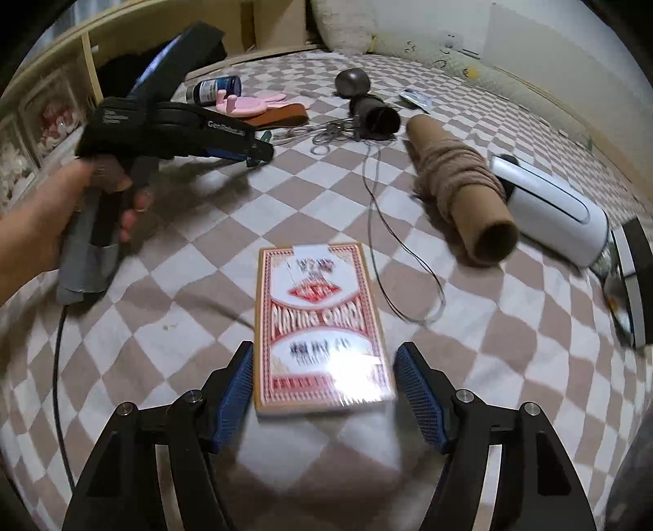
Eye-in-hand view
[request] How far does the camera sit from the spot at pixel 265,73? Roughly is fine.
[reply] 40 cm
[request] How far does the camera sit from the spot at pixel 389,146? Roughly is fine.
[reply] 25 cm
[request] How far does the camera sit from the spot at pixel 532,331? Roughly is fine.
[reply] 12 cm
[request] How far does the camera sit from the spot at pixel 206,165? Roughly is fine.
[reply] 22 cm
